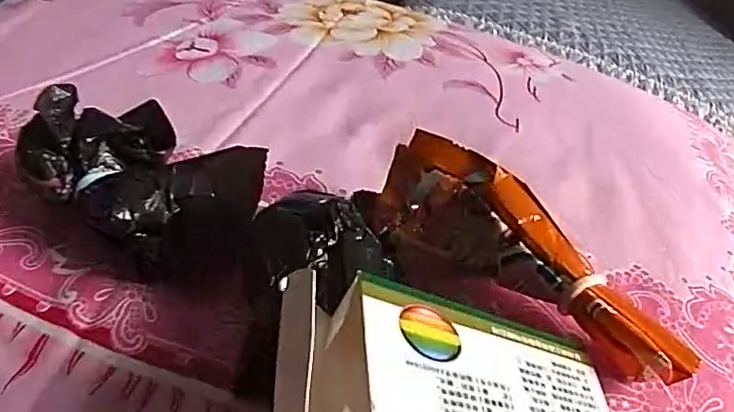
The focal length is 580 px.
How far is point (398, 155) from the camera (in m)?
0.263
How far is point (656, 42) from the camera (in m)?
1.024
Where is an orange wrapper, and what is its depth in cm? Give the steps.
Location: (447, 203)
Opposite edges: (387, 176), (663, 325)
Apparent span = sqrt((663 - 387)^2 + (325 - 176)^2) = 314 px
Actual span ≈ 13.6 cm
Depth = focal length * actual span / apparent span = 580 * 13.6 / 314 = 25.1 cm
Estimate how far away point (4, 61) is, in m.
0.327
